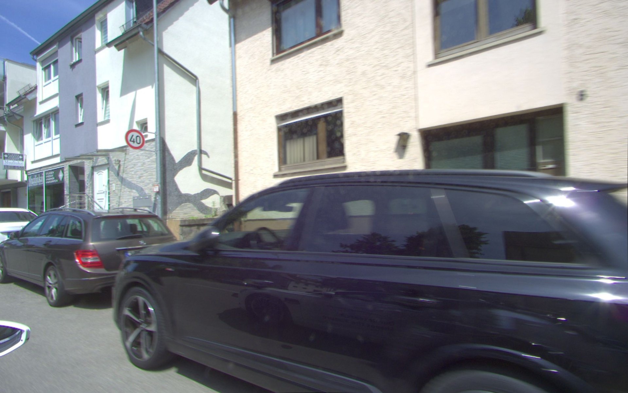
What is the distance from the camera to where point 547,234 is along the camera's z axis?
1546 mm

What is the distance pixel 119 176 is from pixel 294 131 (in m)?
7.00

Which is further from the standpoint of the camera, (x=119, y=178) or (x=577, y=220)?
(x=119, y=178)

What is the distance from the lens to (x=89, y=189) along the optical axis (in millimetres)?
13175

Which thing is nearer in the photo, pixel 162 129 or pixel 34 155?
pixel 162 129

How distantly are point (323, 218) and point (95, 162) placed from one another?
14.1 m

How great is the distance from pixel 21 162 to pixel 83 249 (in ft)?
55.2

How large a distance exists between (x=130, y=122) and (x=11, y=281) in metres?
6.63

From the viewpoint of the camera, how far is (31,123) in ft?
54.2

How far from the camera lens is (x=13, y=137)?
1909cm

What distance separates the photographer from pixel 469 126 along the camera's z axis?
5399 millimetres

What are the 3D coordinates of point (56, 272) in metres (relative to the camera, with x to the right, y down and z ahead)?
(-3.93, 1.03, 4.90)

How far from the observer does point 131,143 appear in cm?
946

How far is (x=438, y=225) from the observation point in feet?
5.42

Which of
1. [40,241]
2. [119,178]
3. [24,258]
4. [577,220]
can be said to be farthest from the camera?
[119,178]

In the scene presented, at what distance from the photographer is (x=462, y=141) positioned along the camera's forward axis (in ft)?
18.3

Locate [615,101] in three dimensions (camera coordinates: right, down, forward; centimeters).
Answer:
(393, -127, 418)

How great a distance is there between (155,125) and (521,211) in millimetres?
11328

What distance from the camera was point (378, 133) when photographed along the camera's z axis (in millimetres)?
6194

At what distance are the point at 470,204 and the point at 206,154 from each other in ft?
37.3

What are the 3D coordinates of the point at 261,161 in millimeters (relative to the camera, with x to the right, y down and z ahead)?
(-1343, -991, 8148)

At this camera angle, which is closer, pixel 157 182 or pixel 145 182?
pixel 157 182

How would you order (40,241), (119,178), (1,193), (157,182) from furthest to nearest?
(1,193) > (119,178) > (157,182) > (40,241)
